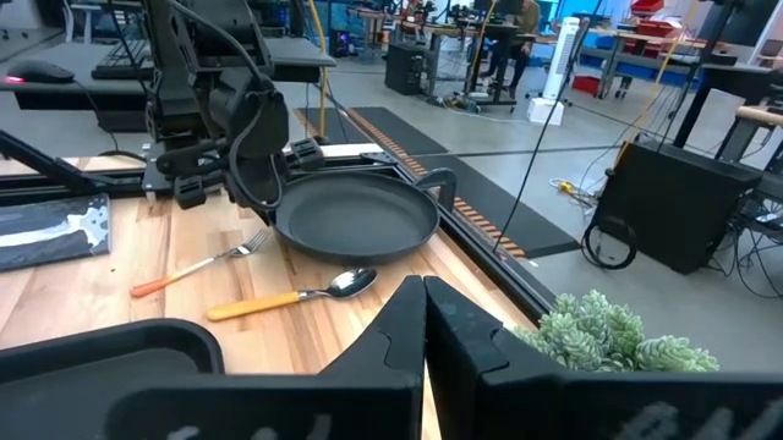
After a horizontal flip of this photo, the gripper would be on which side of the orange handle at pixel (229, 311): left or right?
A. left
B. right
A.
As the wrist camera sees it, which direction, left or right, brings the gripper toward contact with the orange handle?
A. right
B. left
B.
